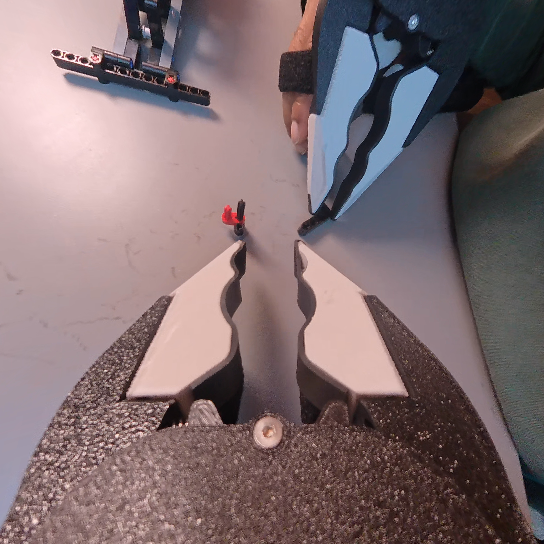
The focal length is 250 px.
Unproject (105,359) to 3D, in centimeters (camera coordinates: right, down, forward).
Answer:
(-4.8, 2.5, 7.4)

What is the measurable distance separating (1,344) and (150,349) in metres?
0.114

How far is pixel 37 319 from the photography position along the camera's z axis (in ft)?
0.444

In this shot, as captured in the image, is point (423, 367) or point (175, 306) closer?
point (423, 367)

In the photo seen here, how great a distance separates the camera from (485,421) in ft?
0.596

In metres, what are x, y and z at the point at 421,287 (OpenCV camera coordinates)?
(0.123, 0.013, 0.205)

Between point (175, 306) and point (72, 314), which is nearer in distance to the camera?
point (175, 306)

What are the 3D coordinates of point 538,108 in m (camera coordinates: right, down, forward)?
(0.229, -0.140, 0.214)

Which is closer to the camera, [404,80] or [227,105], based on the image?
[404,80]

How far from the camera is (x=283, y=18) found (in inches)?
10.32

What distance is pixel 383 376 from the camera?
6.7 cm

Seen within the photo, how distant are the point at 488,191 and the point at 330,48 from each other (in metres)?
0.175

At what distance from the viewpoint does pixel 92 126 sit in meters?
0.176

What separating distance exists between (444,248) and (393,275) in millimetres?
67

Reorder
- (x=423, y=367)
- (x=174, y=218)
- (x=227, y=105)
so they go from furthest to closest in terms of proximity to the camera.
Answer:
1. (x=227, y=105)
2. (x=174, y=218)
3. (x=423, y=367)

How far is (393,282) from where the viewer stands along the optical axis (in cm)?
19.9

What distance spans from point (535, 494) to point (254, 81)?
0.394 m

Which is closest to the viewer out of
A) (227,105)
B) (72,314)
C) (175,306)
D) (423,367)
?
(423,367)

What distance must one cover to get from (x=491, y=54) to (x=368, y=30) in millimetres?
223

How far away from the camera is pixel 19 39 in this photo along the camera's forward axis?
0.594ft

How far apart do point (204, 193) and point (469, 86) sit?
0.327 meters

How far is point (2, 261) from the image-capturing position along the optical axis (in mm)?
139

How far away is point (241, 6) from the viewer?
0.251 m
